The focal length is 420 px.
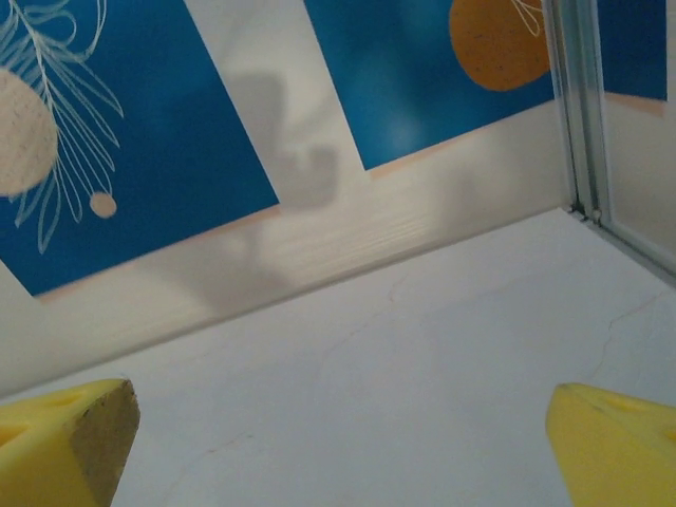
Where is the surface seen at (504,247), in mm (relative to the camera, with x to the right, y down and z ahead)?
(205, -7, 504)

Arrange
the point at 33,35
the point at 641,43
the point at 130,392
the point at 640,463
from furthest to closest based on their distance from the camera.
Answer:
1. the point at 33,35
2. the point at 641,43
3. the point at 130,392
4. the point at 640,463

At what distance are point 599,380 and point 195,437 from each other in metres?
0.370

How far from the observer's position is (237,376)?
484mm

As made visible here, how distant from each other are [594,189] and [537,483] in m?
0.403

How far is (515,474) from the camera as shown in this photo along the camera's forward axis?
0.275m

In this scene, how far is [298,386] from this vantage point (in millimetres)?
431

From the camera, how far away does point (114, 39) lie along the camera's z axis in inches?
18.92

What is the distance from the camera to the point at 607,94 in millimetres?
464

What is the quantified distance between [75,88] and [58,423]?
55.9 centimetres

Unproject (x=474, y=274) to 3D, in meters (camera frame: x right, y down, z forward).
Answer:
(0.161, 0.024, 0.482)

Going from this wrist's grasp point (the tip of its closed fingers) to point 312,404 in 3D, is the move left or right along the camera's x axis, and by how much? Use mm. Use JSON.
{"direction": "left", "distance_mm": 24}

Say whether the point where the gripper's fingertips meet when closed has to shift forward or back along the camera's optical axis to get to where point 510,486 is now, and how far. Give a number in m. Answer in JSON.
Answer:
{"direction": "forward", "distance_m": 0.176}

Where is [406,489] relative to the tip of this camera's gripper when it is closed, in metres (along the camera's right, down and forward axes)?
(0.049, 0.135, 0.200)

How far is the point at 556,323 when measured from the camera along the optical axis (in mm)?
373

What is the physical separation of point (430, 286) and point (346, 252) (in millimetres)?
149

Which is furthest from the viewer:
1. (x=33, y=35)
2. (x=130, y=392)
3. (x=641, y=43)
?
(x=33, y=35)

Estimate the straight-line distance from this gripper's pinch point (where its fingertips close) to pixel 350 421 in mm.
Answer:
296

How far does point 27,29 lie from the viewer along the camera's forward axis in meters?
0.474

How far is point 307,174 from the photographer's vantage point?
1.807ft

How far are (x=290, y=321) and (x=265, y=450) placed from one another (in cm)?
19.2

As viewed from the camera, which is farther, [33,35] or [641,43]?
[33,35]

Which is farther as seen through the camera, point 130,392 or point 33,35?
point 33,35

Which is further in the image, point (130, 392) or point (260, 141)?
point (260, 141)

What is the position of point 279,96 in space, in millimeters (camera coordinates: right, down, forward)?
(-70, -193, 510)

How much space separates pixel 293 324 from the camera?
0.533 meters

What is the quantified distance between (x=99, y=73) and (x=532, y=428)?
0.583 metres
